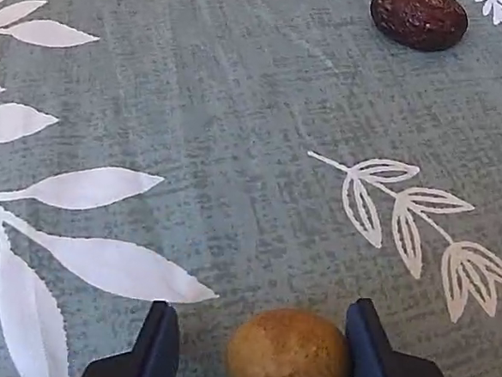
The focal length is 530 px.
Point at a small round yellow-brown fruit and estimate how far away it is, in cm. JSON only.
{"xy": [288, 362], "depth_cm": 10.6}
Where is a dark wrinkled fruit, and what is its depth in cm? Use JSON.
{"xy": [417, 14], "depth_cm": 19.9}
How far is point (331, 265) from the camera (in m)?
0.146
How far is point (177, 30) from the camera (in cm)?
20.8
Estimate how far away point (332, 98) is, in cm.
18.8
